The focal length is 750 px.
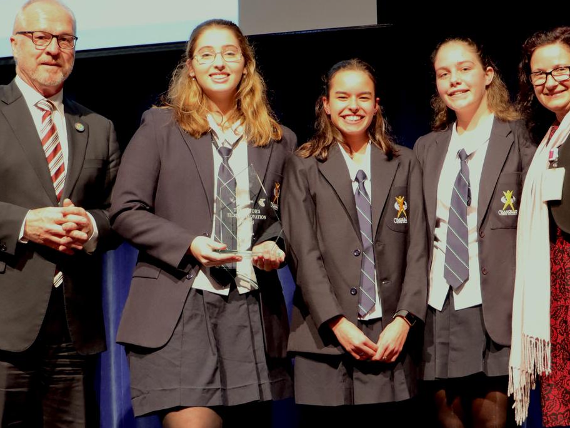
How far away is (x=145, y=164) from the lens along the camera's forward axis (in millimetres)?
2341

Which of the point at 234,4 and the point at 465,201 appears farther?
the point at 234,4

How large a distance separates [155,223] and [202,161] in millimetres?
251

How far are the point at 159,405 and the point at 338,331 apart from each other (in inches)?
22.9

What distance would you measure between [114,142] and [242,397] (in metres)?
1.00

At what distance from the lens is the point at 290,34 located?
333 centimetres

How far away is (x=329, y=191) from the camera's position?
96.2 inches

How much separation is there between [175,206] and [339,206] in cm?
52

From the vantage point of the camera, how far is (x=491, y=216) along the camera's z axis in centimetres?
242

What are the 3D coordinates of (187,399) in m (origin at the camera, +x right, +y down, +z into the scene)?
(-0.28, 0.54, 2.20)

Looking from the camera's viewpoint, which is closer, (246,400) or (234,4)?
(246,400)

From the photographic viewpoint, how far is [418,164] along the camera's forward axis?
256cm

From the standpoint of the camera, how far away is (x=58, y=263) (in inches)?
93.4

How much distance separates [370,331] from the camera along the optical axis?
93.1 inches

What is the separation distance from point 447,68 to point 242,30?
1.16m

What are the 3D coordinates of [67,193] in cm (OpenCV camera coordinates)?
(-69, -7, 241)

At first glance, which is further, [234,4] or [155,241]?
[234,4]

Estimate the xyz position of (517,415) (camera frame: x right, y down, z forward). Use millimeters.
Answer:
(715, 621, 2279)

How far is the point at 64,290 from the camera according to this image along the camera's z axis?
2.36 metres

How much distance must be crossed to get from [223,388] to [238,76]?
39.1 inches

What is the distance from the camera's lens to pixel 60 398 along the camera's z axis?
2.38m
